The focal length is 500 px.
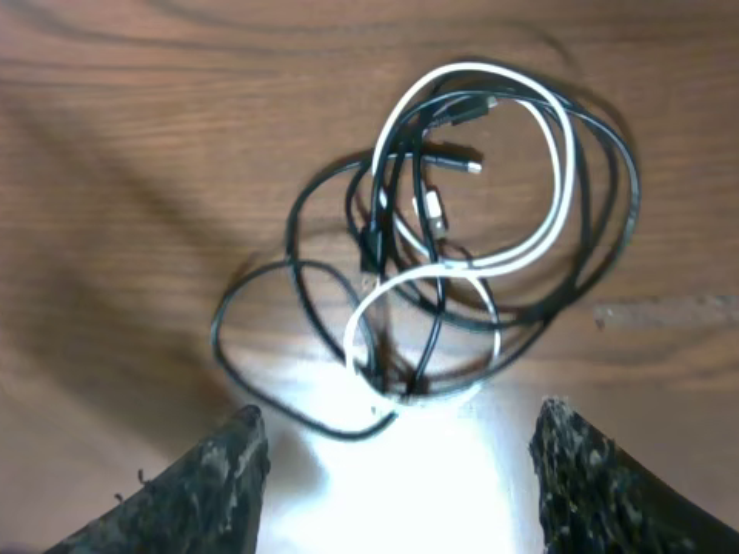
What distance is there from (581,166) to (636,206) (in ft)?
0.120

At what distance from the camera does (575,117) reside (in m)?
0.264

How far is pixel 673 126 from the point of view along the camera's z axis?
256 millimetres

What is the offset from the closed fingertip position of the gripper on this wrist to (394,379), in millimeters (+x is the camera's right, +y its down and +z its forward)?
(12, 29, 215)

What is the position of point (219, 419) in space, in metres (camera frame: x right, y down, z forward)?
(-0.100, 0.095, 0.338)

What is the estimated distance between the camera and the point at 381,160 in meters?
0.281

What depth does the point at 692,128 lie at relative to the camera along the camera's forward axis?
0.834 feet

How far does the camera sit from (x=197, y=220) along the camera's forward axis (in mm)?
317

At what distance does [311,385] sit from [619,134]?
0.763ft

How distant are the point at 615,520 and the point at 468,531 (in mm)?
289

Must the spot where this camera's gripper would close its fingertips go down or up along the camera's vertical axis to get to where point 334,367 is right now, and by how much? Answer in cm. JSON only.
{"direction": "down", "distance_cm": 2.2}

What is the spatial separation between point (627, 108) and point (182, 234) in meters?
0.270

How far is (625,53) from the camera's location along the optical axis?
25.4cm

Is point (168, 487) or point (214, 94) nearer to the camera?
point (168, 487)

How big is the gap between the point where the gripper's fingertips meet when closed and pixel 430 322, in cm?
20.7

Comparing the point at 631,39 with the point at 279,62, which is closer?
the point at 631,39

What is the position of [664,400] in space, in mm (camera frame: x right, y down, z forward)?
(171, 72, 281)

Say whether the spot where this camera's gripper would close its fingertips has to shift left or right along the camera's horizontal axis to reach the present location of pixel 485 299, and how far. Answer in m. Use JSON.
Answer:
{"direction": "right", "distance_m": 0.064}

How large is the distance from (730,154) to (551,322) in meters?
0.128

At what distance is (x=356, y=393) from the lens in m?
0.316

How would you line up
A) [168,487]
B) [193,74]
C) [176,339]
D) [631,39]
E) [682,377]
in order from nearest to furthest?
[168,487], [631,39], [682,377], [193,74], [176,339]

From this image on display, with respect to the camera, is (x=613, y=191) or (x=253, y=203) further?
(x=253, y=203)

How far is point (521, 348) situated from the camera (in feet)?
0.956

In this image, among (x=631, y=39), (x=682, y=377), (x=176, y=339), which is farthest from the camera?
(x=176, y=339)

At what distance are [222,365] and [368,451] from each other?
0.110m

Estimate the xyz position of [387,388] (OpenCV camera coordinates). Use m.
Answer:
(0.011, 0.070, 0.312)

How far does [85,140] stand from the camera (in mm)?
322
